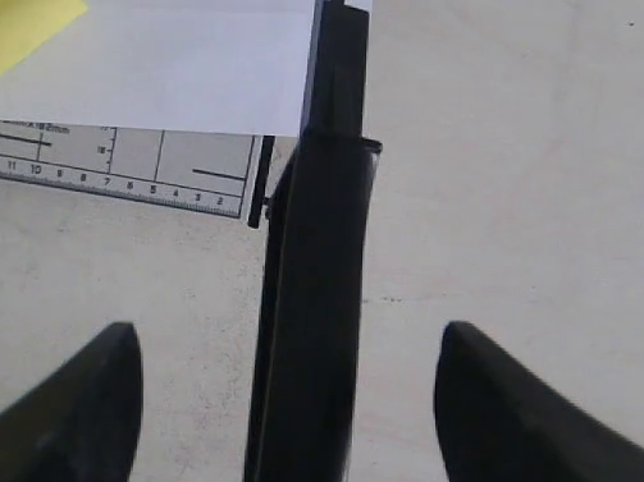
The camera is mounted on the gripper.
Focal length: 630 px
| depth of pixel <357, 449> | 0.35 metres |
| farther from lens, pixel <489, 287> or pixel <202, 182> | pixel <489, 287> |
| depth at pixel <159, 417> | 0.33 metres |
